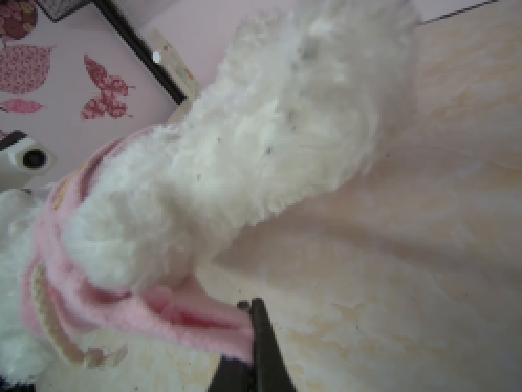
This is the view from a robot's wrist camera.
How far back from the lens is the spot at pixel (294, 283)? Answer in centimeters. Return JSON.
{"estimate_cm": 23.1}
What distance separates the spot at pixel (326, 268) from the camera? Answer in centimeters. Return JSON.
{"estimate_cm": 22.4}
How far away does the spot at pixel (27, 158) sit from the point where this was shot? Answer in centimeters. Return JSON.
{"estimate_cm": 23.2}
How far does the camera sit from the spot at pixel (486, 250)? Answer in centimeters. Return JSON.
{"estimate_cm": 17.6}
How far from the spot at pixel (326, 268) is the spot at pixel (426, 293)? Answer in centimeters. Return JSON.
{"estimate_cm": 7.8}
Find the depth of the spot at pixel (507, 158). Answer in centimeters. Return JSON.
{"estimate_cm": 20.0}
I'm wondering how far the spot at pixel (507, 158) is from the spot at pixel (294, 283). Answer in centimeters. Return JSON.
{"estimate_cm": 21.4}
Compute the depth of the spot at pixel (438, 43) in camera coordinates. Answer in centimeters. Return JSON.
{"estimate_cm": 31.1}
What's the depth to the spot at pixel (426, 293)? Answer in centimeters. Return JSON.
{"estimate_cm": 17.9}
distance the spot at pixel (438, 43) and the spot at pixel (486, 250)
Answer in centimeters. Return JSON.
{"estimate_cm": 28.4}
